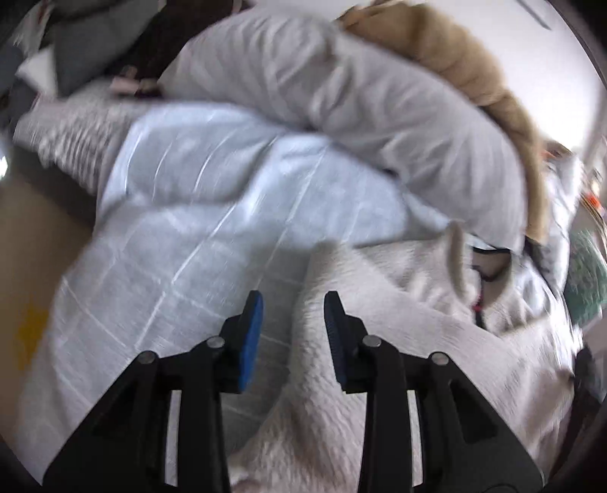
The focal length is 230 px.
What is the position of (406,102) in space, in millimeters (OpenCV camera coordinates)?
(179, -221, 293)

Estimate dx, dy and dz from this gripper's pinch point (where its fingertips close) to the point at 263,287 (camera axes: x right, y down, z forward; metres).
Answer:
(-0.028, 0.008, 0.079)

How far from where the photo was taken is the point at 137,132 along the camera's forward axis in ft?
0.862

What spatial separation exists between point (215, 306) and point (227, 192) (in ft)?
0.450

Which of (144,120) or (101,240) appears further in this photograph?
(144,120)

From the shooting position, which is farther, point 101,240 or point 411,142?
point 411,142

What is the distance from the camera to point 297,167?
29.3cm

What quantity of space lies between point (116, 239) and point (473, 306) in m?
0.445

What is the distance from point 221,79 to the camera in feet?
1.101

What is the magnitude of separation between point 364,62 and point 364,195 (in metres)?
0.233

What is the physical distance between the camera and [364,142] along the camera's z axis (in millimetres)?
349

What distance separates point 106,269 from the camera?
16.8cm

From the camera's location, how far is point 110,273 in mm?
167

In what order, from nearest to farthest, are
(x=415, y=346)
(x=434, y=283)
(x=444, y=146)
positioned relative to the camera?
(x=415, y=346)
(x=434, y=283)
(x=444, y=146)

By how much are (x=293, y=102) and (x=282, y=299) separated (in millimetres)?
315

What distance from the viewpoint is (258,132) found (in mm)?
321

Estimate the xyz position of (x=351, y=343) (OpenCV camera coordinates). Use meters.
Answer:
(0.022, 0.040, 0.082)

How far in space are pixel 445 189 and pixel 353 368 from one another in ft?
1.243

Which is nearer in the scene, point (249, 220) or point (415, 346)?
point (415, 346)

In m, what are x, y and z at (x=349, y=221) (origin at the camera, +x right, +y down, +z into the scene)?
(0.067, -0.023, 0.275)

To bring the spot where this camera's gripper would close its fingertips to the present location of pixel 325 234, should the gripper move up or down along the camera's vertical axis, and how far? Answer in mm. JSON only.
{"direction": "up", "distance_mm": 42}

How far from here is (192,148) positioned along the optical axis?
0.279 m

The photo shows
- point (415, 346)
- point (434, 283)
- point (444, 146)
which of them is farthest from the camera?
point (444, 146)

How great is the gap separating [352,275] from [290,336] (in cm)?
7.5

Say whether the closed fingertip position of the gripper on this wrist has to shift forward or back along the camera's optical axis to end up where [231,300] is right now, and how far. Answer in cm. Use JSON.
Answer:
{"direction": "forward", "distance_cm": 6.2}

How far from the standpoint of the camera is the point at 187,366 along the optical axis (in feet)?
0.209

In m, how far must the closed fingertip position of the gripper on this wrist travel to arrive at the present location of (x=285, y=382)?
0.079
